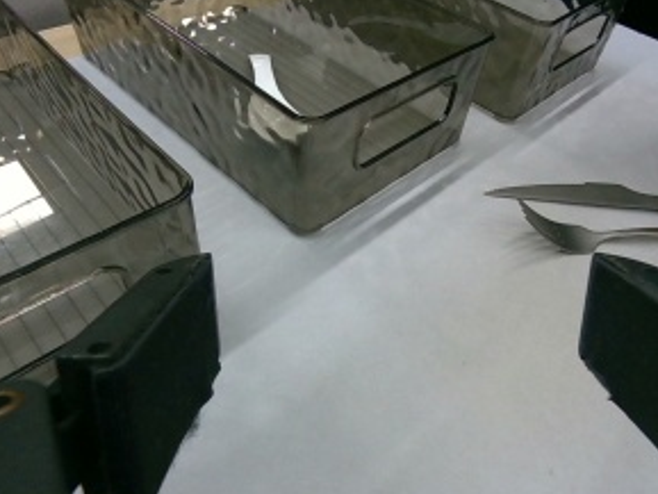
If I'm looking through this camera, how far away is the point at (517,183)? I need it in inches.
12.5 inches or so.

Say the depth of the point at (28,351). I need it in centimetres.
21.6 centimetres.

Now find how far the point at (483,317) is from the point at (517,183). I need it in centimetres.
Just about 11.6 centimetres.

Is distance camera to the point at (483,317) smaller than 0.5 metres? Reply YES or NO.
YES

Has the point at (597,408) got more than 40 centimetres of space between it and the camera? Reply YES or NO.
NO

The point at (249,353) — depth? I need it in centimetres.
Close to 22.5 centimetres.

